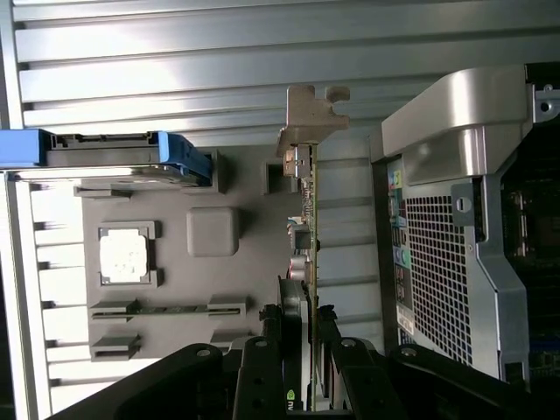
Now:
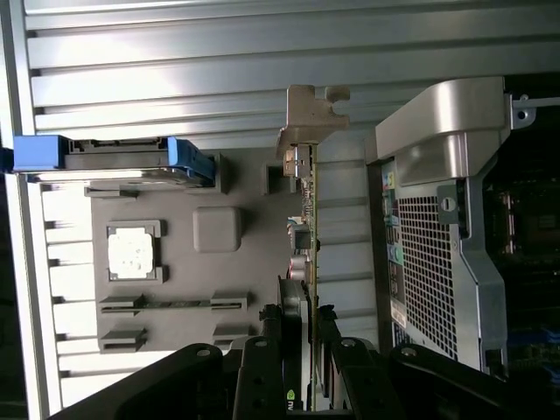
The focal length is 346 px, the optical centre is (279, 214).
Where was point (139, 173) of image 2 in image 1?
[129, 171]
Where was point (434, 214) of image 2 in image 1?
[446, 215]
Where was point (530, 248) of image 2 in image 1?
[543, 250]
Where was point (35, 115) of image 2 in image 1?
[23, 111]
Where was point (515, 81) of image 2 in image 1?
[537, 71]
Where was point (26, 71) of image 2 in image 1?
[14, 64]
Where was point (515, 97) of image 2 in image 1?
[538, 87]
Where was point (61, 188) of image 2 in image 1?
[51, 187]
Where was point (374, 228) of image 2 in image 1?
[380, 230]
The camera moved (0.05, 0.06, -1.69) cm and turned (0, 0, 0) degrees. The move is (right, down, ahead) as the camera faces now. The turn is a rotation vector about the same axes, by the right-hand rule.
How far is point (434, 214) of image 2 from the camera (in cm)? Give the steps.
Same point in image 1: (446, 215)
Lens distortion: small
Corrected for the turn = (446, 215) rotated by (0, 0, 0) degrees = (446, 215)
Shift in x = 446 - 434 = 12 px
Pixels from centre = 446 - 279 = 167 px
Depth = (focal length · move right - pixels from centre · move ahead) / shift = (346 · 0.05 - 167 · (-1.69)) / 12 = (17.3 - (-282.23)) / 12 = 299.53 / 12 = 25.0 cm
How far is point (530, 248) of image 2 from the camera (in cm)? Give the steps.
Same point in image 1: (543, 250)
Lens distortion: small
Corrected for the turn = (543, 250) rotated by (0, 0, 0) degrees = (543, 250)
Shift in x = 543 - 530 = 13 px
Pixels from centre = 543 - 279 = 264 px
Depth = (focal length · move right - pixels from centre · move ahead) / shift = (346 · 0.05 - 264 · (-1.69)) / 13 = (17.3 - (-446.16)) / 13 = 463.46 / 13 = 35.7 cm
